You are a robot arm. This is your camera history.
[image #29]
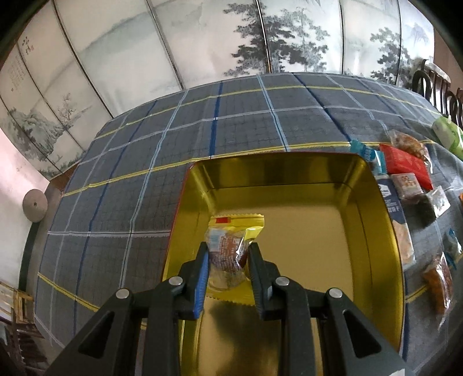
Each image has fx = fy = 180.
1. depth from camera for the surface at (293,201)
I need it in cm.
17.8 centimeters
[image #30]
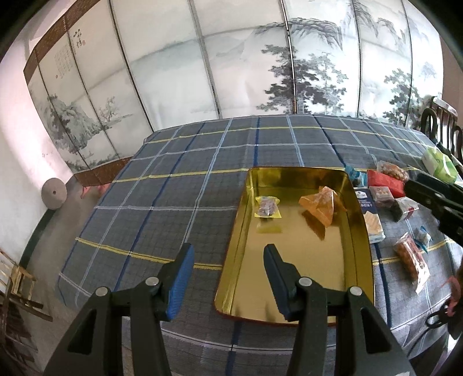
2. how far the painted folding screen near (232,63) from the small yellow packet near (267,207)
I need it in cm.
95.5 centimeters
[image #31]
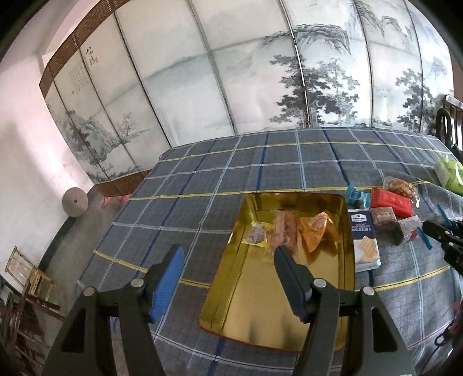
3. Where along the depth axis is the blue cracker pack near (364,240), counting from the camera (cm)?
21.1 centimeters
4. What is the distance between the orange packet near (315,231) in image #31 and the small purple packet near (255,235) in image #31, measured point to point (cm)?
9.4 centimeters
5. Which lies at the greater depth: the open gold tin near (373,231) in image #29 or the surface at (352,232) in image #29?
the surface at (352,232) in image #29
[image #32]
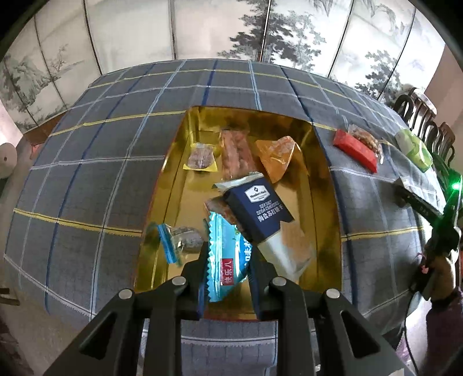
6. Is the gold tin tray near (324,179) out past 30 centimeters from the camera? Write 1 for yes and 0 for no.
0
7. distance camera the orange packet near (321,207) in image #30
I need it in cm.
23.7 centimeters
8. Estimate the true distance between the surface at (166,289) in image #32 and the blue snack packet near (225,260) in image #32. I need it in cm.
4.1 centimeters
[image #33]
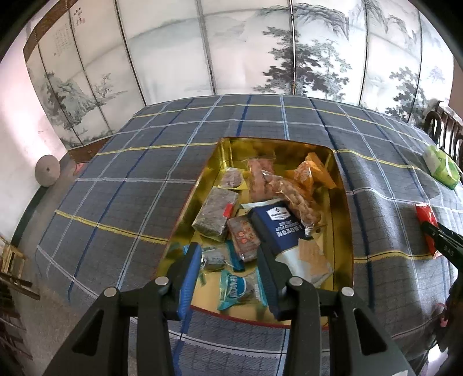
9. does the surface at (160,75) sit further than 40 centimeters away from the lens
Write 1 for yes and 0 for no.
1
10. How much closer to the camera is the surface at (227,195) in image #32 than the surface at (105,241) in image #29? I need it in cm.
3.2 centimeters
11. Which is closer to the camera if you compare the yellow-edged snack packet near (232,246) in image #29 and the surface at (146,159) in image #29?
the yellow-edged snack packet near (232,246) in image #29
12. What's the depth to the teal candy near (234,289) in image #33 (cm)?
15.0 centimeters
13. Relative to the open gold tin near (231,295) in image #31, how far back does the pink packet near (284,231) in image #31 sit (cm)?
3.7 centimeters
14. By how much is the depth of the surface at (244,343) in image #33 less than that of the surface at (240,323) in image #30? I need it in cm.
4.5 centimeters
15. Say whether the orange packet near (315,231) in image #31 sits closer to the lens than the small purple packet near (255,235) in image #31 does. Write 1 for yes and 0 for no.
1
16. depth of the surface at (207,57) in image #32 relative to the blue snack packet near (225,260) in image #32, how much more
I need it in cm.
66.0 centimeters
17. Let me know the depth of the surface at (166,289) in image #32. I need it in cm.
6.8 centimeters
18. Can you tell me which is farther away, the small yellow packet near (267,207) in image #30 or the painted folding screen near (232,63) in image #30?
the painted folding screen
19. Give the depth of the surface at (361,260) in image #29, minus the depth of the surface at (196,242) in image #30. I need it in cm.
-15.0 centimeters
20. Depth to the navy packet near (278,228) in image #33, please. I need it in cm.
17.7 centimeters
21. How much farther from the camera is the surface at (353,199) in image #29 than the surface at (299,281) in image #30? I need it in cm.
8.0 centimeters
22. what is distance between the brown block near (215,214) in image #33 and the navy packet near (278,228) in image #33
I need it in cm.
7.1 centimeters
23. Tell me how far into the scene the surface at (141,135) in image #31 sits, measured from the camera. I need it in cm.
122.9 centimeters
